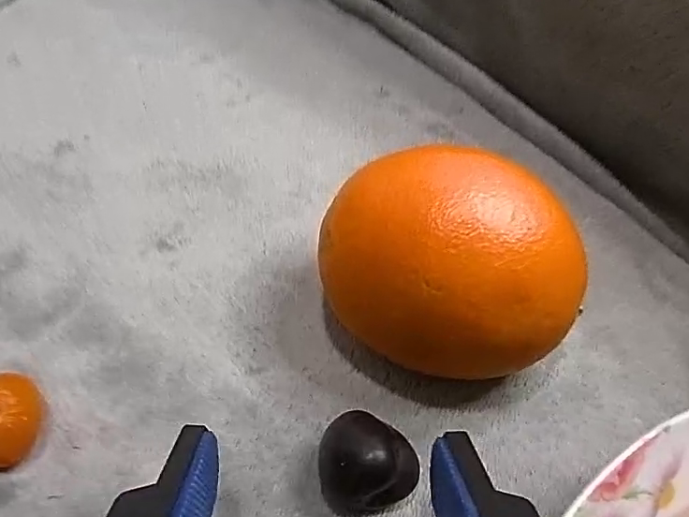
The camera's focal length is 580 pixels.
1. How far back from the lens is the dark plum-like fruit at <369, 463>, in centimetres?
13.7 centimetres.
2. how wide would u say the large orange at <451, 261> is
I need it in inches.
2.9 inches.
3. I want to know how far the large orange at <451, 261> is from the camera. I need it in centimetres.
13.5 centimetres.
